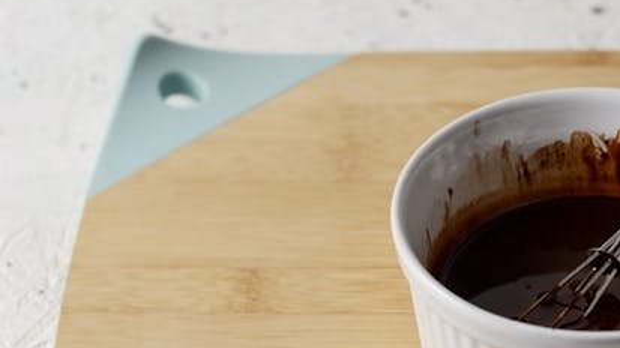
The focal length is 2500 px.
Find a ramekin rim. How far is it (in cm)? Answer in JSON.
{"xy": [565, 333], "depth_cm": 55.5}
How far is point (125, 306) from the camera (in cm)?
63.7
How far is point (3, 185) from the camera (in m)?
0.703
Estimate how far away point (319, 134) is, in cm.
69.2
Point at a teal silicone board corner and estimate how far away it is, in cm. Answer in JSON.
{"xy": [186, 99], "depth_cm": 72.0}
